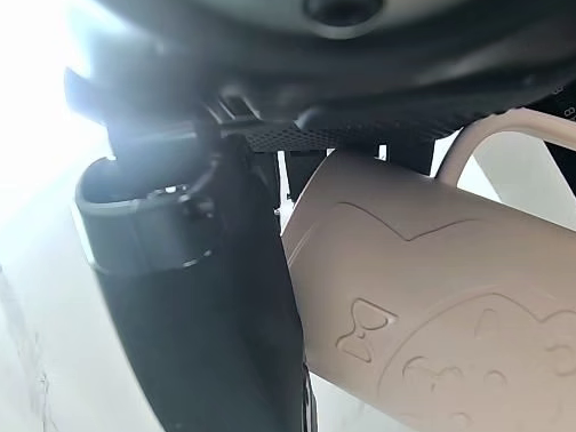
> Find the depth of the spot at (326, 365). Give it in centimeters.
8.9 centimetres
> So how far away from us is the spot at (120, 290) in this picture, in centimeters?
6.6 centimetres
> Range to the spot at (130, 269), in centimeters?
6.4 centimetres
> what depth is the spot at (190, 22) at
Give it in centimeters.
5.1 centimetres
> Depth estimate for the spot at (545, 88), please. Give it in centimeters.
5.3 centimetres
